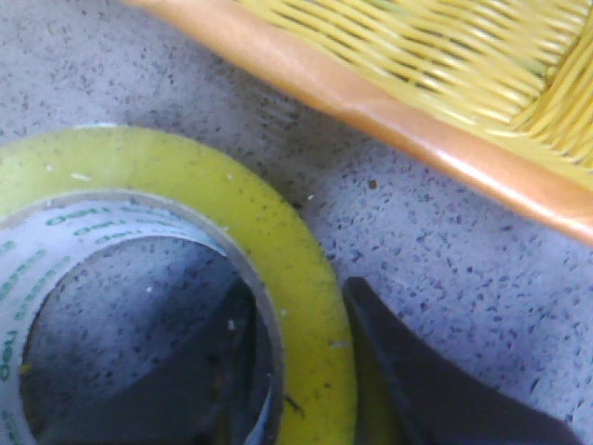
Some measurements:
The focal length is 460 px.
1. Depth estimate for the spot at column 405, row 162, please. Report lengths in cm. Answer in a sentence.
Its depth is about 15 cm.
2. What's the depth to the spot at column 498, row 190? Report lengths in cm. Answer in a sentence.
I'd say 9 cm.
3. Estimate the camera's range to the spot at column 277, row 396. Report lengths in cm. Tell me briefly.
Roughly 9 cm from the viewpoint.
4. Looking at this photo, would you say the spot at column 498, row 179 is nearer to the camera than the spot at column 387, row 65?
yes
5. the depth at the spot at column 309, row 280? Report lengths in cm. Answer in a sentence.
I'd estimate 9 cm.
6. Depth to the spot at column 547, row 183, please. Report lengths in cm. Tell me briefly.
9 cm or so.
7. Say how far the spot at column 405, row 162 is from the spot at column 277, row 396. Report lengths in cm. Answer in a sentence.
They're about 9 cm apart.
